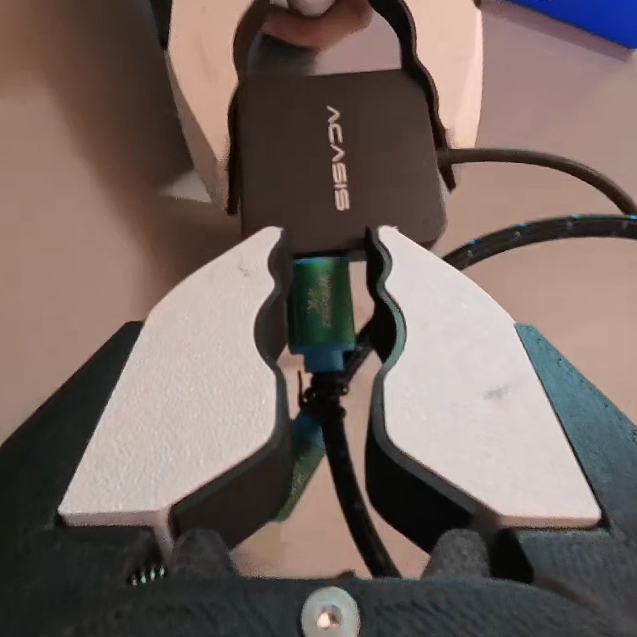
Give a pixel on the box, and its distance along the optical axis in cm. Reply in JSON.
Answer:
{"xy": [333, 152], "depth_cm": 15.2}

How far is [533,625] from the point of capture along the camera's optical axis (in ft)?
0.17

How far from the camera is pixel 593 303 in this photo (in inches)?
11.68

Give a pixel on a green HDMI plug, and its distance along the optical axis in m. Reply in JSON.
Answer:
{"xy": [317, 306], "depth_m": 0.143}

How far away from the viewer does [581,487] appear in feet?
0.22

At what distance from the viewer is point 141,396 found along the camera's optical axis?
0.267 feet

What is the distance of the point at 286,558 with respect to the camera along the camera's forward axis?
0.20 metres

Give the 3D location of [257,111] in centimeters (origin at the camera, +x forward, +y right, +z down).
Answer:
(15.5, -1.9, -6.7)

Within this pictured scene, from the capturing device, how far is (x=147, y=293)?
198 millimetres

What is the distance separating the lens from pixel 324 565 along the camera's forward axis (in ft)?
0.66

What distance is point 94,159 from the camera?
0.20m
